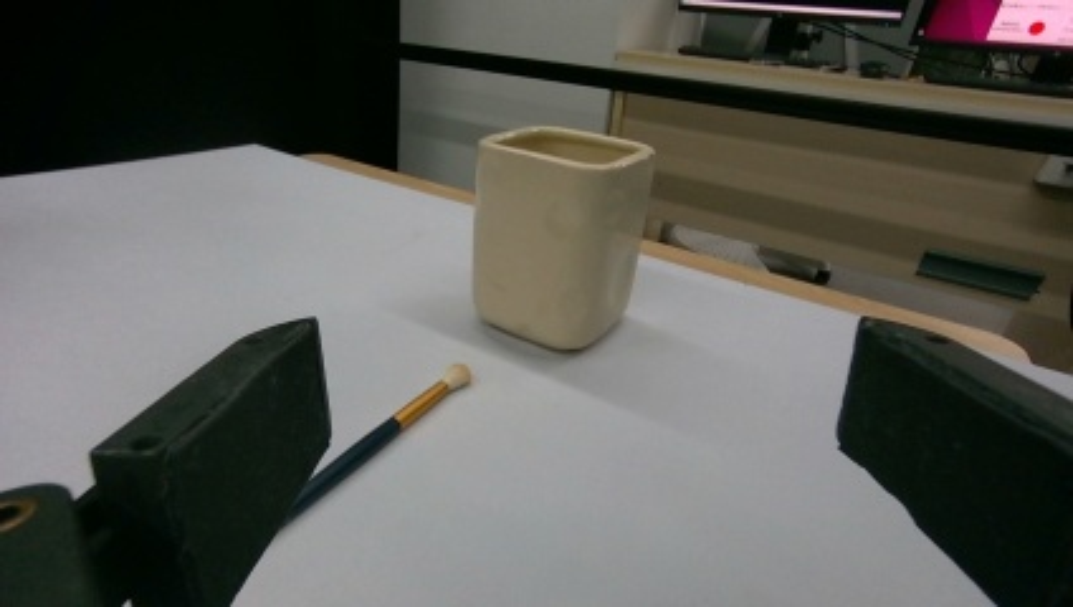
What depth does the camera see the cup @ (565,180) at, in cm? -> about 26.2 cm
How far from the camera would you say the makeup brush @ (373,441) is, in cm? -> about 22.6 cm
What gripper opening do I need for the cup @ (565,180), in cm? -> about 9.5 cm
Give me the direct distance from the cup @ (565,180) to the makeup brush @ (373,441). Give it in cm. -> about 14.5 cm
